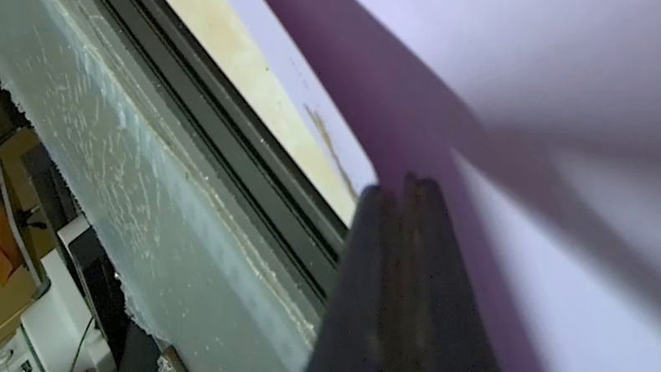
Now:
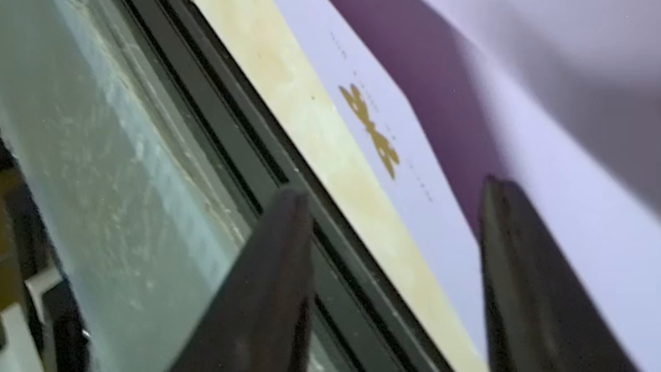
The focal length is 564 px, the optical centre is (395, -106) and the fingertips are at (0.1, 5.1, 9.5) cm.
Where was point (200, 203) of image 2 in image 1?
[181, 170]
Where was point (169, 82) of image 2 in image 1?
[135, 51]
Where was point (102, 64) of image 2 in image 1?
[74, 35]
